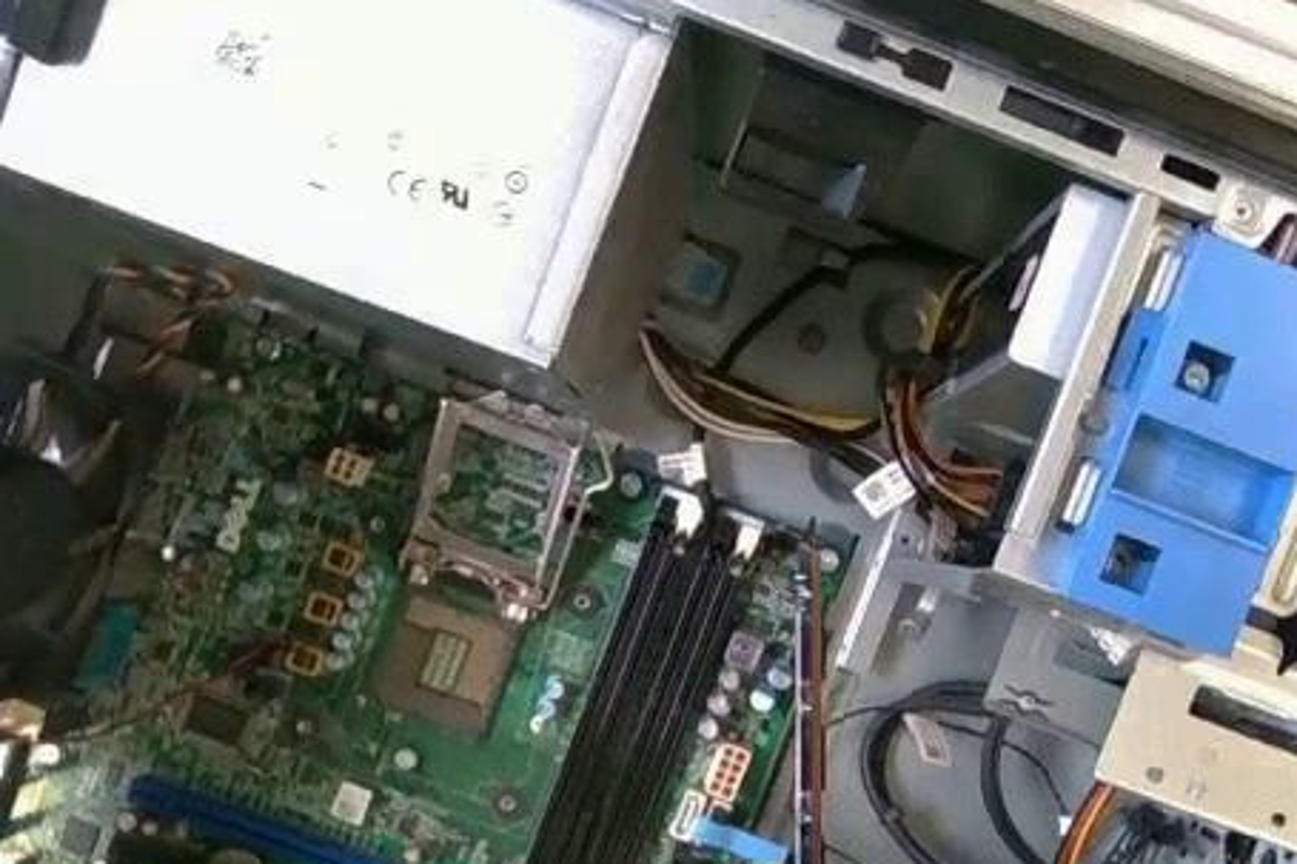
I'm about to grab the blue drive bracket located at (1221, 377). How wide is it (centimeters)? About 4.4 centimeters
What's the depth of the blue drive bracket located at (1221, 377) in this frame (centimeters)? About 23.7 centimeters
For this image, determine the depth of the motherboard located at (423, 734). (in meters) About 0.390 meters
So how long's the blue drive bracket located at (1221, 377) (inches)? About 3.2 inches
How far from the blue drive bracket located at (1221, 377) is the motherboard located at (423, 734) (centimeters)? About 27.7 centimeters
